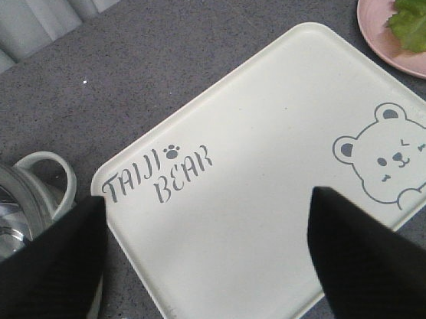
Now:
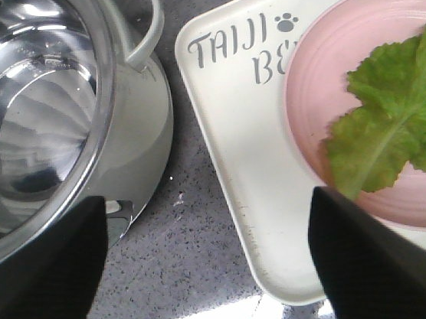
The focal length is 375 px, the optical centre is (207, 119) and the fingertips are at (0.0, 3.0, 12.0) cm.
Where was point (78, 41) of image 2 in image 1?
[7, 208]
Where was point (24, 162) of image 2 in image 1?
out of view
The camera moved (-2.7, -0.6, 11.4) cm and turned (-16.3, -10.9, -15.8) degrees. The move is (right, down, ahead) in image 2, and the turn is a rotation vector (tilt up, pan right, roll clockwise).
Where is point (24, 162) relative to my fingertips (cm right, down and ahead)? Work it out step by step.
Same point in image 1: out of view, so can't triangulate
Depth by eye ≈ 32.7 cm
Right of the camera ≈ -15.8 cm
Down from the camera ≈ 3.7 cm
Offset = (right, down, depth) − fingertips = (-15.8, 3.7, 32.7) − (0.0, 3.0, 12.0) = (-15.8, 0.7, 20.7) cm
Between the fingers? no
